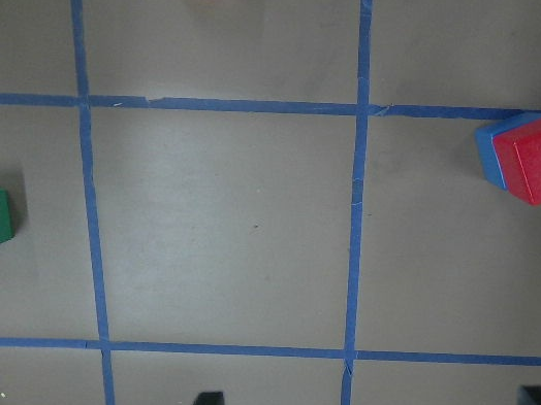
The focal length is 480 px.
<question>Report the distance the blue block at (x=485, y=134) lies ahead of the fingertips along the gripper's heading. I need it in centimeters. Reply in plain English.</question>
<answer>The approach depth from the fingertips to the blue block at (x=485, y=134) is about 24.0 centimeters.</answer>
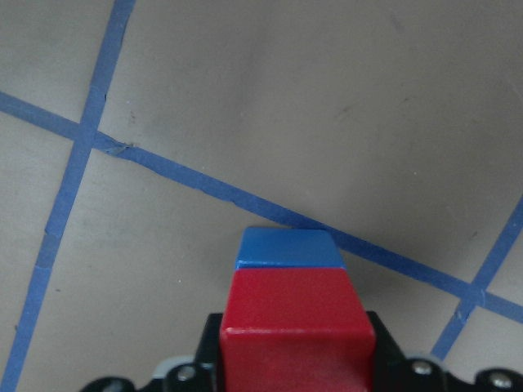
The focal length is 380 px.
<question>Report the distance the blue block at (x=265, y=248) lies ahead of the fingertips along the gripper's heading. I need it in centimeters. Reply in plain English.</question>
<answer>The approach depth from the fingertips to the blue block at (x=265, y=248) is about 2.4 centimeters.</answer>
